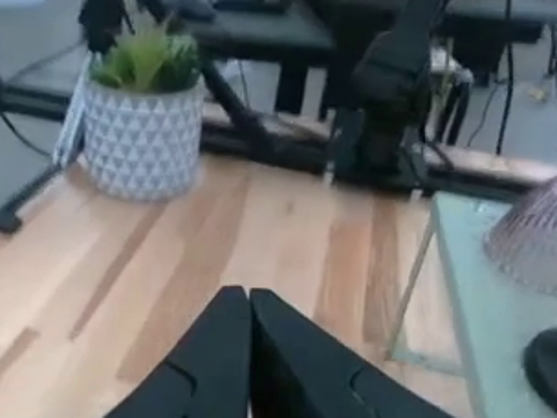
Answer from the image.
i need the depth for the point at x=550, y=319 0.329 metres.
Estimate, in the real 3D scene, the distance from the point at x=550, y=319 to the point at x=50, y=376. 0.325 metres.
Length of the straight line joining the point at x=327, y=15 and the point at x=442, y=382? 0.873 metres.
Compare the depth of the point at x=442, y=382 and the point at x=50, y=376; which is closer to the camera? The point at x=50, y=376.
Let me know the depth of the point at x=149, y=213. 0.633 metres.
